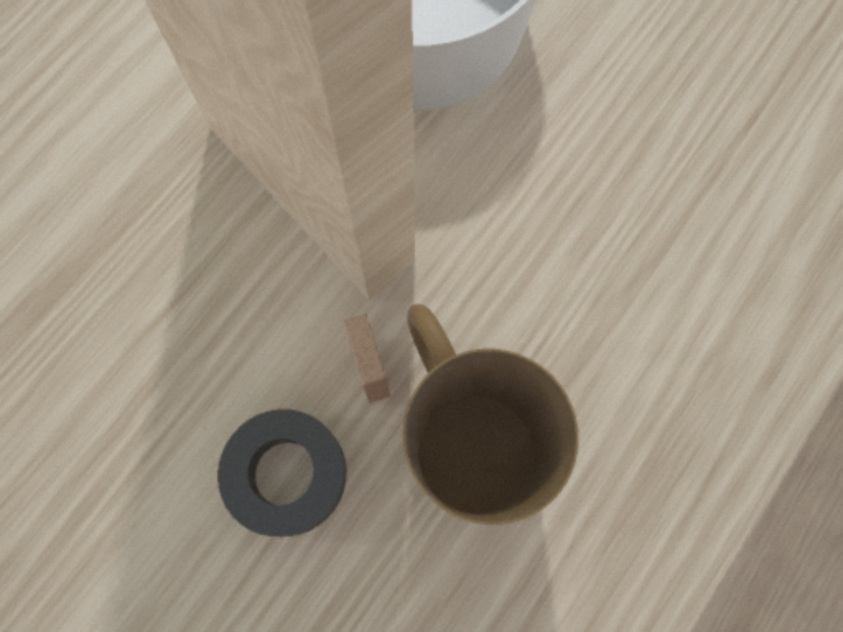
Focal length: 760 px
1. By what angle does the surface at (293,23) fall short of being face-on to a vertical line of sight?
90°
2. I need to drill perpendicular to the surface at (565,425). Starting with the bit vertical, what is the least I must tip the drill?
87°
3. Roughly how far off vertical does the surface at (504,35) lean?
6°
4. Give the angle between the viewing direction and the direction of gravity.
16°
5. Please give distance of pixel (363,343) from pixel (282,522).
0.10 m
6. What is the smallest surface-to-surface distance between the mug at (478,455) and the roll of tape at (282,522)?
0.03 m
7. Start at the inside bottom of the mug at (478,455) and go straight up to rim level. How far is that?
0.08 m
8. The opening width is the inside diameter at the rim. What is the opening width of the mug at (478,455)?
0.07 m
